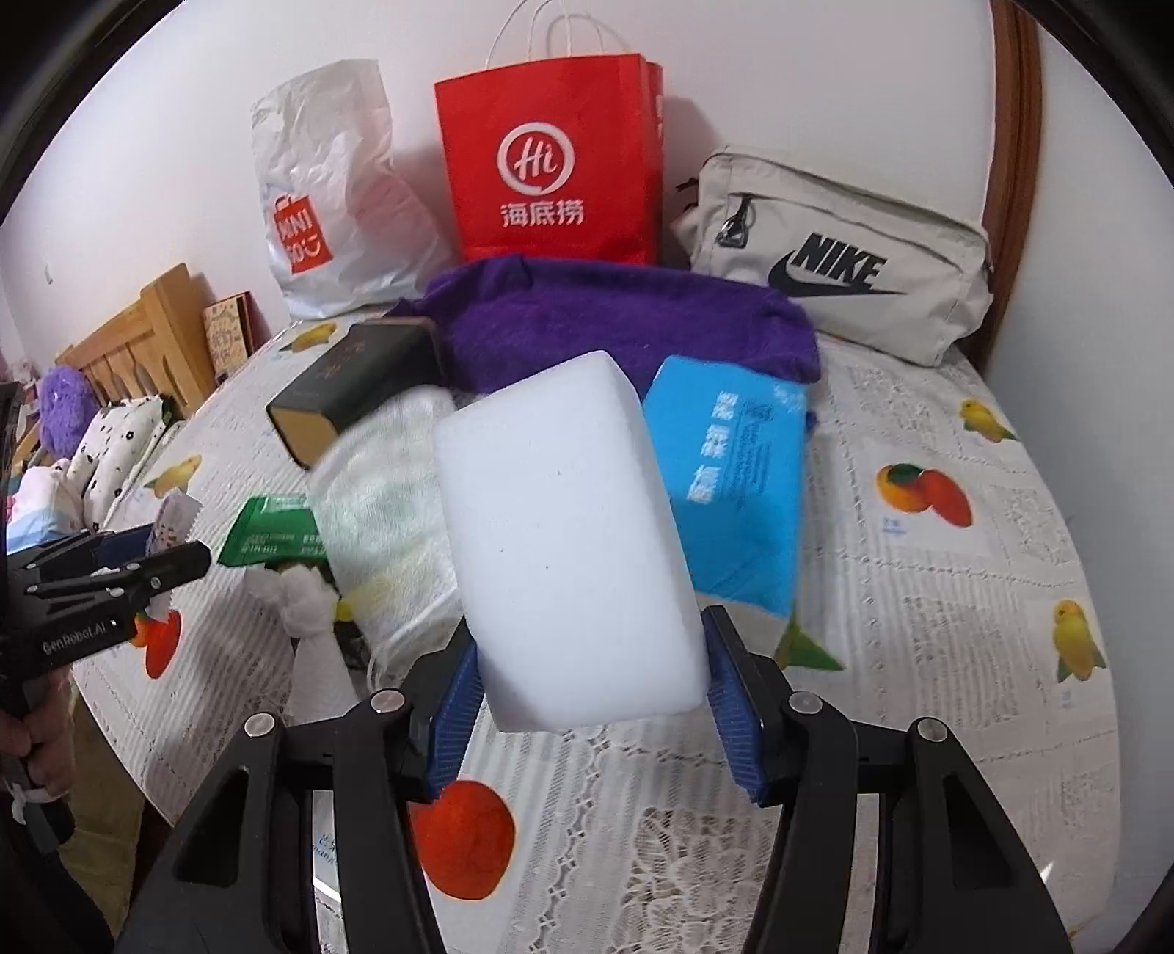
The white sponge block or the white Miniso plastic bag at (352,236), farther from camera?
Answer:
white Miniso plastic bag
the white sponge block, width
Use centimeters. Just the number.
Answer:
5.1
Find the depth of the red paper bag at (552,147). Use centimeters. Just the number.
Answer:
35.5
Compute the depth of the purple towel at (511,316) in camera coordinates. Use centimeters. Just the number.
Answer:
41.8
